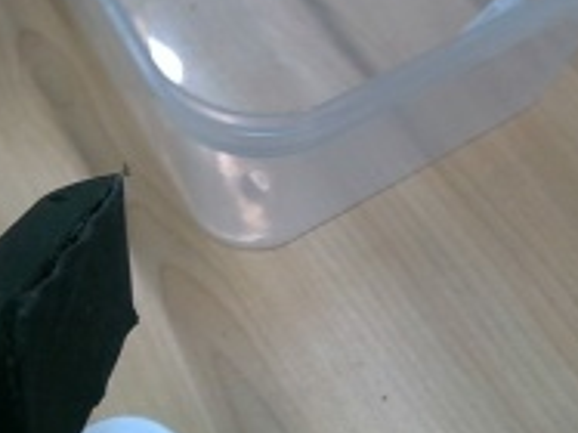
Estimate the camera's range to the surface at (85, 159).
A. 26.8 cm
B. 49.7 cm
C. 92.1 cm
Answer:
A
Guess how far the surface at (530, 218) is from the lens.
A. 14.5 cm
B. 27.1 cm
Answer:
B
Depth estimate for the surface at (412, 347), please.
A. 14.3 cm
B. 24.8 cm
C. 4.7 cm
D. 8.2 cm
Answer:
B
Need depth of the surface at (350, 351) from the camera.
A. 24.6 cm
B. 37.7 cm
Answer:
A
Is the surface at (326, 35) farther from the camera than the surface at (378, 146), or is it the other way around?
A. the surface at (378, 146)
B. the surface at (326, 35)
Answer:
B
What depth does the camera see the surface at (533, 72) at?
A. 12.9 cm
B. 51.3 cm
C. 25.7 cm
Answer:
C
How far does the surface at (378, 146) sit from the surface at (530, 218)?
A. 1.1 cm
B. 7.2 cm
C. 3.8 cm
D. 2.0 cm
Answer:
B
